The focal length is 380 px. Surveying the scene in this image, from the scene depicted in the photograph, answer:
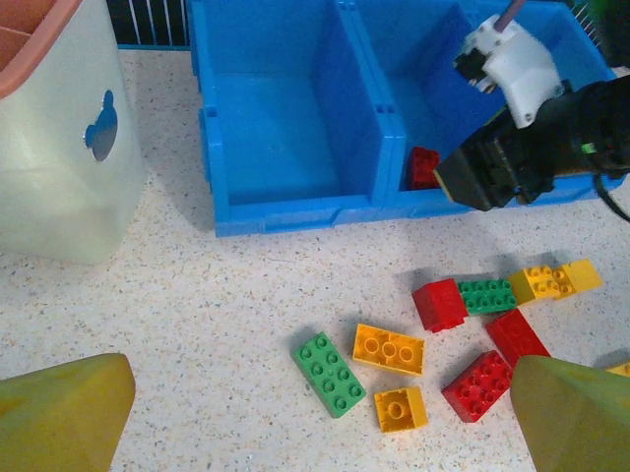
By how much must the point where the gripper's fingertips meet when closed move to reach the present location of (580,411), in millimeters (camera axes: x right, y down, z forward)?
(48, -2, -23)

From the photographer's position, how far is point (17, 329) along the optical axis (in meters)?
0.301

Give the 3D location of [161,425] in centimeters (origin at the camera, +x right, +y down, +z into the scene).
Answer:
(-11.8, 14.7, 29.4)

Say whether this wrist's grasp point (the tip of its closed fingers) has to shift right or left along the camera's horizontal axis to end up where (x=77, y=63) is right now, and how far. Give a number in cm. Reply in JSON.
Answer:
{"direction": "left", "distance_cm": 13.2}

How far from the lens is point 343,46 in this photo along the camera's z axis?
382 mm

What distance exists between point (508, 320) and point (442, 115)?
262 millimetres

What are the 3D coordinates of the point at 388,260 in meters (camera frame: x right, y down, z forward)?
(0.076, 0.026, 0.398)

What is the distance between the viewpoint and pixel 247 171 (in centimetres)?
40.6

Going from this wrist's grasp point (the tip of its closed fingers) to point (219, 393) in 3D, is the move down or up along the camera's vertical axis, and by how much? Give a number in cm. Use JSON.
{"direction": "down", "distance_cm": 9.5}

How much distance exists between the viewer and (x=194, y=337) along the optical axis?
326 millimetres

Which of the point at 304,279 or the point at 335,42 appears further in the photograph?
the point at 335,42

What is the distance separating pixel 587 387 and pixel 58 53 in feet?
0.806

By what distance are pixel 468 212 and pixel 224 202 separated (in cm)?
28.6

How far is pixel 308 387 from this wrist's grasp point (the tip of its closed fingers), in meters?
0.254

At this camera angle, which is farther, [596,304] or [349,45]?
[596,304]

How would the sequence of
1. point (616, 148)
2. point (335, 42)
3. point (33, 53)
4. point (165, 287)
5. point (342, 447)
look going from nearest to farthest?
point (33, 53) < point (616, 148) < point (342, 447) < point (165, 287) < point (335, 42)

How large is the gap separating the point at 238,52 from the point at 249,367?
0.341 meters

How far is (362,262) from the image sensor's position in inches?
15.36

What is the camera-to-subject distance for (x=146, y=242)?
1.158ft

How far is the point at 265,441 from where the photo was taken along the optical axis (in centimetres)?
30.3

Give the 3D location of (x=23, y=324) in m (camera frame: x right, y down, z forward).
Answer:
(-0.234, 0.071, 0.304)

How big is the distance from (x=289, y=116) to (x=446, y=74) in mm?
200

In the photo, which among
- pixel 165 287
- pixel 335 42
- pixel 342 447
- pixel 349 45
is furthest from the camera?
pixel 335 42

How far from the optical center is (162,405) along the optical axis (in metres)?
0.299

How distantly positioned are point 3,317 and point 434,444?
372 mm

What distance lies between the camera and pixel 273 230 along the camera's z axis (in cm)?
35.9

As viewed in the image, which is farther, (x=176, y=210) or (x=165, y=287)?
(x=176, y=210)
